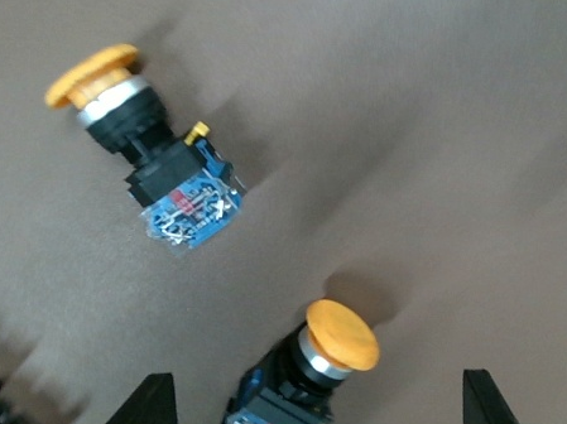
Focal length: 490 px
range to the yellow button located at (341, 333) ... 20.8 centimeters.
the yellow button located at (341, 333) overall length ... 3.8 centimeters.
